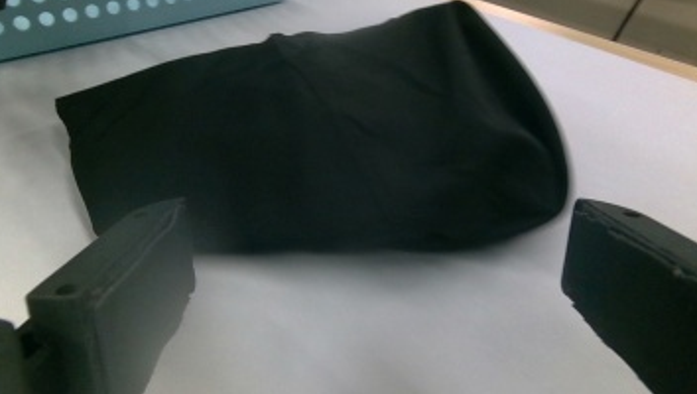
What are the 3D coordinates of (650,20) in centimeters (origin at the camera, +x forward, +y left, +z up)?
(117.8, -83.3, 48.7)

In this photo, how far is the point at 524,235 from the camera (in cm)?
19.2

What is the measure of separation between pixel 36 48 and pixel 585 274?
35.4cm

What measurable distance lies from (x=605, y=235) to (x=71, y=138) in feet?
0.771

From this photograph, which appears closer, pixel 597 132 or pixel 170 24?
pixel 597 132

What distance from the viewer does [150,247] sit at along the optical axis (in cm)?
7.5

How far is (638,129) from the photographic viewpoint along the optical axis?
269 millimetres

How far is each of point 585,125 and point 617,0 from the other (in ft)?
4.027

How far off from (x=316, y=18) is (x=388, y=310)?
0.301 m

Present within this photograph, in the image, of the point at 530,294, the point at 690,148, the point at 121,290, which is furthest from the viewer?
the point at 690,148

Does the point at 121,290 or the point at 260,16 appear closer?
the point at 121,290

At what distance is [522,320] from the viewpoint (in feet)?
0.525

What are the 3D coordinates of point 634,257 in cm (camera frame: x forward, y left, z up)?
(7.7, -5.1, -1.1)

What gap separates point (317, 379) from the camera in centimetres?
13.9

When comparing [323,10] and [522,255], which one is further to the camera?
[323,10]

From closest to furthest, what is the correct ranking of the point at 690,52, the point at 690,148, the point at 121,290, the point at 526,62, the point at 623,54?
the point at 121,290 → the point at 690,148 → the point at 526,62 → the point at 623,54 → the point at 690,52

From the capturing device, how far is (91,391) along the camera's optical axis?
2.38 inches

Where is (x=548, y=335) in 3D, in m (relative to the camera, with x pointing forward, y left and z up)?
(0.156, -0.072, -0.050)

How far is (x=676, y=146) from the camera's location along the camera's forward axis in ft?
0.839

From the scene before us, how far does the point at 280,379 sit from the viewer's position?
138 mm

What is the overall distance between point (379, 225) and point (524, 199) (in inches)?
2.53

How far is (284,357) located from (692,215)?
0.669 ft

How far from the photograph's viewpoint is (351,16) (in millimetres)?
387
